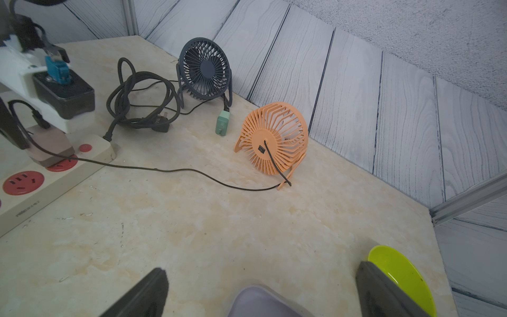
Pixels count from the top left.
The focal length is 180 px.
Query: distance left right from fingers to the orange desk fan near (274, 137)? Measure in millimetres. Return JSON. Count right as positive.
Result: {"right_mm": 36}
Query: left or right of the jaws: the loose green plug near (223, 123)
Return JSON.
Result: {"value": "left"}
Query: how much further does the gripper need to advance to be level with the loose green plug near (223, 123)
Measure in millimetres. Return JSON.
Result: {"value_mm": 352}
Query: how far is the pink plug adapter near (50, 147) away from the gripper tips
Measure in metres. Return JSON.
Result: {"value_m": 0.318}
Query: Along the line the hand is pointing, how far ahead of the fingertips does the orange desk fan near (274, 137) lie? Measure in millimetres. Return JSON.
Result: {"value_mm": 260}
